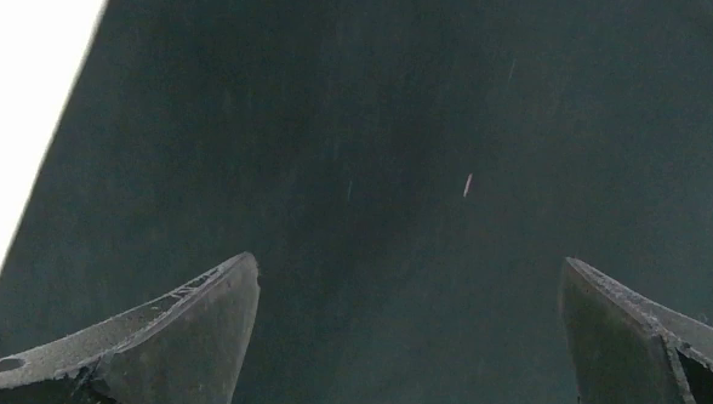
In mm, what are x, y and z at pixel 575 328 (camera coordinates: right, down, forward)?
(56, 33, 129)

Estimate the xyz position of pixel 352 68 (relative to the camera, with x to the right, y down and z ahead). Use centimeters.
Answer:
(-0.1, -6.0, 23.7)

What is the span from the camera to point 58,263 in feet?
0.703

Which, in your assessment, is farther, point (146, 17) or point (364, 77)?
point (364, 77)

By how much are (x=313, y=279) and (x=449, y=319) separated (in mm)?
83

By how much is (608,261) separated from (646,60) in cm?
12.5

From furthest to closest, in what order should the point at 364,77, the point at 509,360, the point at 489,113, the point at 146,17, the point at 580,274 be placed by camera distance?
the point at 509,360 > the point at 489,113 > the point at 364,77 > the point at 146,17 > the point at 580,274

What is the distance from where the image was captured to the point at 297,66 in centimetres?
22.9

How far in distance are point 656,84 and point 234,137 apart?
0.248m

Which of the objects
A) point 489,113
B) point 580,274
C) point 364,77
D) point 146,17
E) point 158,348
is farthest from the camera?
point 489,113

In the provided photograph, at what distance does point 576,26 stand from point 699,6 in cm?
9.8

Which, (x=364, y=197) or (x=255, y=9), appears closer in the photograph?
(x=255, y=9)

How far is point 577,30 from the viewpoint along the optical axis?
0.896 feet

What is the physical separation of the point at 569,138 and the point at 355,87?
13.0 centimetres

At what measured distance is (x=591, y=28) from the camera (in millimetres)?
276

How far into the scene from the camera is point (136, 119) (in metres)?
0.213

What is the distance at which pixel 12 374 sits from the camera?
0.071 metres

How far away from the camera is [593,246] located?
30.9cm

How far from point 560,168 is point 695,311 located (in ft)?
0.589

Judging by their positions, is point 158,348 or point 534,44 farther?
point 534,44

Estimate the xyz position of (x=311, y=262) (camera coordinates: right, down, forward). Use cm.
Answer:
(-2.1, 2.9, 25.0)

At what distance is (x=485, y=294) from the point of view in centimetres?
28.9

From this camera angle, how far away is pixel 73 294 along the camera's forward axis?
0.218 metres
